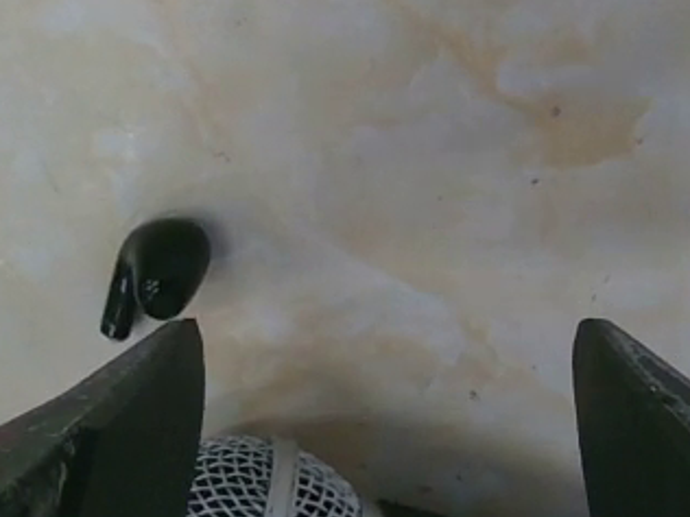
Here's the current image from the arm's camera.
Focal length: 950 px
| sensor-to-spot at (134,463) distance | 111 millimeters |
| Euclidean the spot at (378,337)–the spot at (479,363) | 21 millimeters |
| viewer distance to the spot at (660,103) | 162 millimeters |
